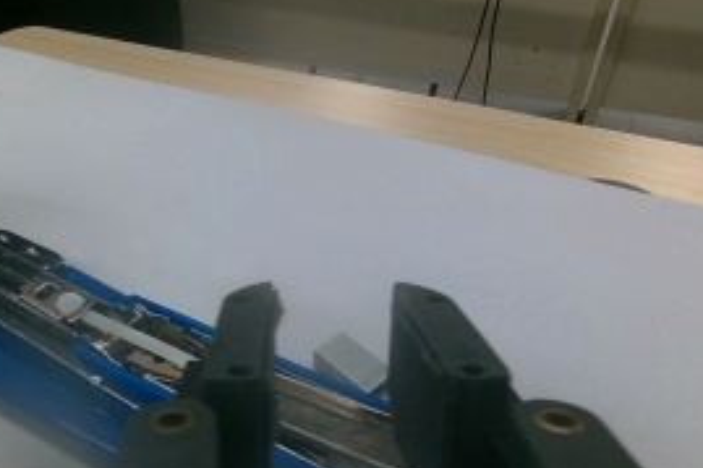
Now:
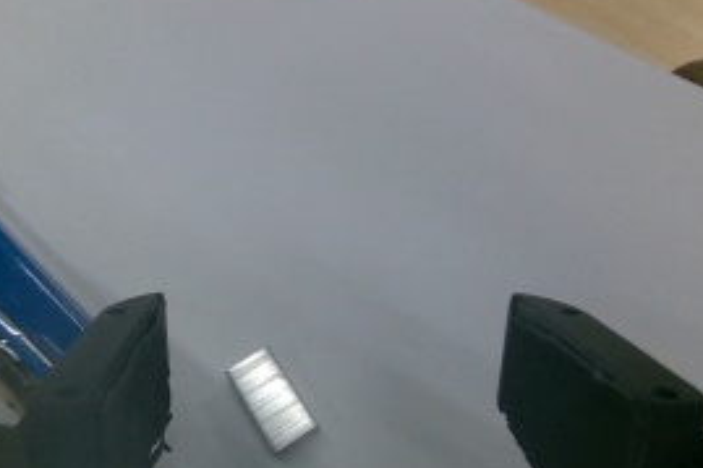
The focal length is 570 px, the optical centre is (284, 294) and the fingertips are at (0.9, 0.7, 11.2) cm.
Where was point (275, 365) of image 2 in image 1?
[355, 345]
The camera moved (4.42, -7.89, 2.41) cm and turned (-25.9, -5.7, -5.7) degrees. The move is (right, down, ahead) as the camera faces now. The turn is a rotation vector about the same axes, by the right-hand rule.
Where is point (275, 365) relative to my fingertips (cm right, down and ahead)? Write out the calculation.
Match in image 1: (355, 345)
Lens distortion: small
With the camera's turn undone = (355, 345) rotated by (25.9, 5.7, 5.7) degrees = (429, 87)
Disparity in y = 87 - 365 = -278 px
Pixels from centre = 87 - 294 = -207 px
Depth = (focal length · move down - pixels from centre · move ahead) / disparity = (570 · (-7.89) - (-207) · 2.41) / (-278) = (-4497.3 - (-498.87)) / (-278) = -3998.43 / (-278) = 14.4 cm
Right of the camera = (x - centre x) · depth / focal length = (275 - 284) · 14.4 / 570 = -0.2 cm
Down from the camera = (y - centre y) · depth / focal length = (365 - 294) · 14.4 / 570 = 1.8 cm
Offset = (right, down, depth) - fingertips = (-0.2, 1.8, 14.4) - (0.9, 0.7, 11.2) = (-1.1, 1.1, 3.2) cm
Between the fingers? no
